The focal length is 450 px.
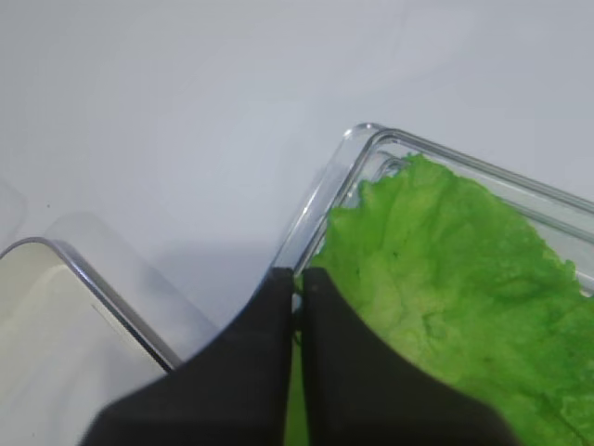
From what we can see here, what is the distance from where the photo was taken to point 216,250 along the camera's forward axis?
25.0cm

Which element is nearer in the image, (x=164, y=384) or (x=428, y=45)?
(x=164, y=384)

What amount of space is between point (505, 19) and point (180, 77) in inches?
7.66

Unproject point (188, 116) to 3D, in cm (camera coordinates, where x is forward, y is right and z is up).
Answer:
(28.5, -6.9, 5.8)

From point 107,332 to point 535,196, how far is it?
0.232 m

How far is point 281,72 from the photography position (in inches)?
10.76

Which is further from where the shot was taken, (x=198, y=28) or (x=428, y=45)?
(x=198, y=28)

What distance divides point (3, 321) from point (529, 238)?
28.9 cm

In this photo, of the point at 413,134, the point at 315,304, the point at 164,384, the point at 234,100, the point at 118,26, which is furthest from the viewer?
the point at 118,26

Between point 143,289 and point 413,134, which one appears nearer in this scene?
point 413,134

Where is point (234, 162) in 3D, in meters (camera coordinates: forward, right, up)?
(0.264, -0.038, 0.027)

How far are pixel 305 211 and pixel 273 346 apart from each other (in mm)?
165

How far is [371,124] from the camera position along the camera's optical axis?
0.244 meters

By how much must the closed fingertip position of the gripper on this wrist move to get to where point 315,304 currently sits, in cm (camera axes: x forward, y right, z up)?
(-2.7, 0.4, 0.5)

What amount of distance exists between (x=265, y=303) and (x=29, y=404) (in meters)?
0.234

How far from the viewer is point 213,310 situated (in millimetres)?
240

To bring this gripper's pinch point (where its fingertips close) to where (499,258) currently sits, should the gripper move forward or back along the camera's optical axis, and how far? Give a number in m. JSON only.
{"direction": "forward", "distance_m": 0.037}

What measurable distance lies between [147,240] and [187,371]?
0.210 m

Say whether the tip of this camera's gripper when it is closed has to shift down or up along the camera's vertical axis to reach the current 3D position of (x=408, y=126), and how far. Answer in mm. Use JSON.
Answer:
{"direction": "up", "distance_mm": 68}

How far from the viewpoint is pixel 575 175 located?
0.675 ft

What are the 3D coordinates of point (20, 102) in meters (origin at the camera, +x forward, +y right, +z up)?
(0.337, -0.206, 0.078)

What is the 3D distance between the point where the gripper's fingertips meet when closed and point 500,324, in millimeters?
79

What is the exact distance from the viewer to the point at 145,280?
0.258 metres

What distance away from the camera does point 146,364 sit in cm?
24.1

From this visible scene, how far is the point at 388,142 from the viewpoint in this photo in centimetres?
16.6

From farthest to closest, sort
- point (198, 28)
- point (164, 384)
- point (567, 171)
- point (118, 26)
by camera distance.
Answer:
point (118, 26) → point (198, 28) → point (567, 171) → point (164, 384)

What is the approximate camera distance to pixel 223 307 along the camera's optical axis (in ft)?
0.783
